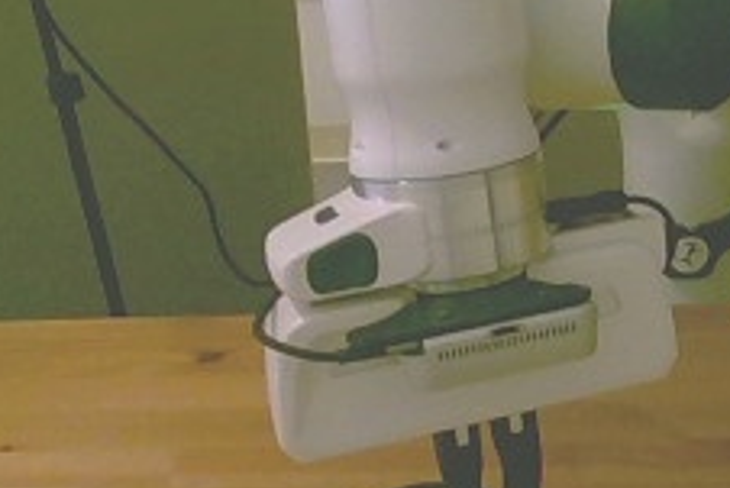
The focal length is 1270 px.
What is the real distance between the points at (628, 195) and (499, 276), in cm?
8.0
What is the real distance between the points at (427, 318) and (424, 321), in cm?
0.2
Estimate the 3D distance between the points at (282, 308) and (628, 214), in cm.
17.1
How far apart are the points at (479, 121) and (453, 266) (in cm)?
6.3
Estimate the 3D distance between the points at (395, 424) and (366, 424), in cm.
1.4
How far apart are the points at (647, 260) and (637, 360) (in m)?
0.050
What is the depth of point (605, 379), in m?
0.617
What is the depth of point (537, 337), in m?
0.599
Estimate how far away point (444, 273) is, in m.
0.551
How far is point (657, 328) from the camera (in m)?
0.615
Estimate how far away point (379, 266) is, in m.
0.549
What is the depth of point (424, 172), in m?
0.535
